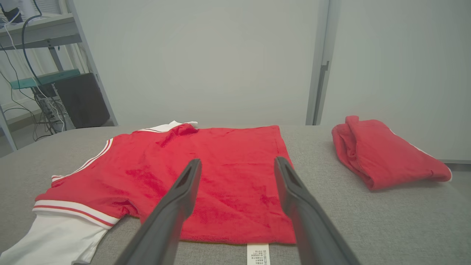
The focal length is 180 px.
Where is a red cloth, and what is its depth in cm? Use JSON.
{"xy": [388, 162], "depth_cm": 26.7}
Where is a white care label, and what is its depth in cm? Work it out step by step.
Location: (257, 249)
Edges: (247, 254), (269, 254)
Span in the image = 269 - 247 = 22 px
True span ~ 2.4 cm
Distance from the camera = focal length * true span / span in the image = 180 * 2.4 / 22 = 19.6 cm
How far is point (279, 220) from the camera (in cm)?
22.1
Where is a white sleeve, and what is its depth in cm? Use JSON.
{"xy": [59, 242], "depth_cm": 22.4}
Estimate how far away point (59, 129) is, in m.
1.36
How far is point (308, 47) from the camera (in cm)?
65.4
